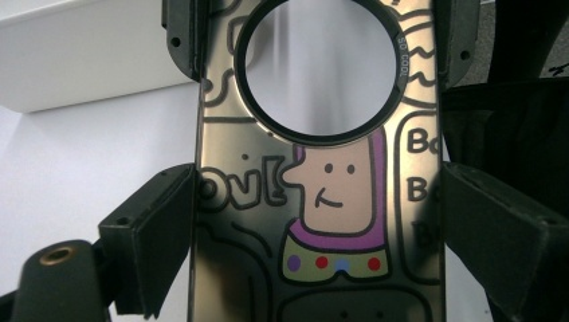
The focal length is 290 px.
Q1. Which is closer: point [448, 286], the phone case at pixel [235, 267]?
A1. phone case at pixel [235, 267]

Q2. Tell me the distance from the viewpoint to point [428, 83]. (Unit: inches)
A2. 4

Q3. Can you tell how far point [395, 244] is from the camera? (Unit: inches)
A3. 3

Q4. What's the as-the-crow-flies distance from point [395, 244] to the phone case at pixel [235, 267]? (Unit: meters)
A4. 0.05

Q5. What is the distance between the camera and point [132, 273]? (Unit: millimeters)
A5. 60

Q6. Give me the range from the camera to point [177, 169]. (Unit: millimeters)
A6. 86

